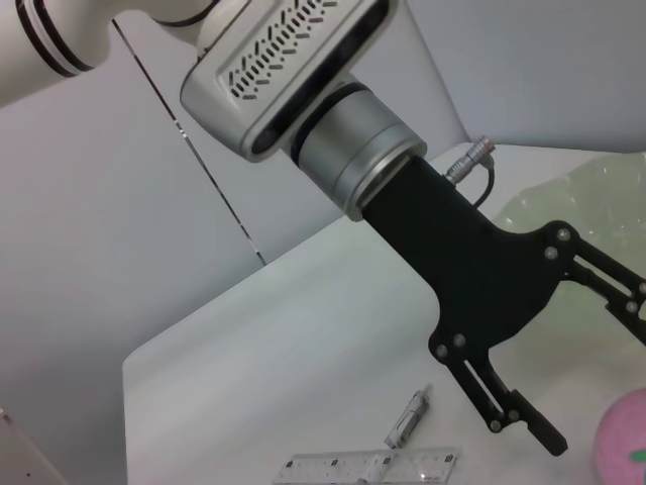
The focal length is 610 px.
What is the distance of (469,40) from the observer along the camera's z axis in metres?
0.809

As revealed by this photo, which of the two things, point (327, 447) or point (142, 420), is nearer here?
point (327, 447)

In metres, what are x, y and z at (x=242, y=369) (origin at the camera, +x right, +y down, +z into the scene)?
(-0.092, 0.132, 0.647)

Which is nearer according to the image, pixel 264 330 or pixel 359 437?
pixel 359 437

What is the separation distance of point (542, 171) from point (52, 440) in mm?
743

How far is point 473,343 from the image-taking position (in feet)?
0.987

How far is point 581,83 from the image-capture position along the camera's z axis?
0.679 meters

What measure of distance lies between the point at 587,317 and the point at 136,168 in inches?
24.09

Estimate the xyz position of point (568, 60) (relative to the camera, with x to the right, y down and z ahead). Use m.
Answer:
(0.262, -0.201, 0.676)

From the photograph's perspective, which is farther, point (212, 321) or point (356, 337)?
point (212, 321)

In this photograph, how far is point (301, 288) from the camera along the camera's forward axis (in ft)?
2.486

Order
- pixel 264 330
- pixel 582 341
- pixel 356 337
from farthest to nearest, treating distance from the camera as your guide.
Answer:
pixel 264 330 > pixel 356 337 > pixel 582 341

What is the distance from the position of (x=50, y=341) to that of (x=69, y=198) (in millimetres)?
194

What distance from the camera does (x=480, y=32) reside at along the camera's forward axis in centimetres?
78.1

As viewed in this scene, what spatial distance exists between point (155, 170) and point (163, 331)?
22.5 cm

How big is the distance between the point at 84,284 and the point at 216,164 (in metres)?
0.242

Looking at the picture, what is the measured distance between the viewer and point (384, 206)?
1.008ft

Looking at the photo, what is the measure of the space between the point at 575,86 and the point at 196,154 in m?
0.494

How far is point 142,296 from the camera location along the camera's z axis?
2.835 feet

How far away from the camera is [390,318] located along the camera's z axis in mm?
590

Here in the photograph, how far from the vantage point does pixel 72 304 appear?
0.831 meters

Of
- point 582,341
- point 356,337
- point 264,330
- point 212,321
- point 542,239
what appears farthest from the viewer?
point 212,321

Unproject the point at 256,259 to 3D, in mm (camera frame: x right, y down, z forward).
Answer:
(-110, 23, 920)
